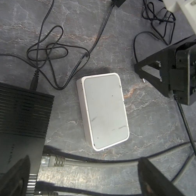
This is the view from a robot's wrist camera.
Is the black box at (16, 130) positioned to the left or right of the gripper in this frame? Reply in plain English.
My answer: left.
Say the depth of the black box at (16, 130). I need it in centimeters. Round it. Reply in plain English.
The depth is 15 cm.
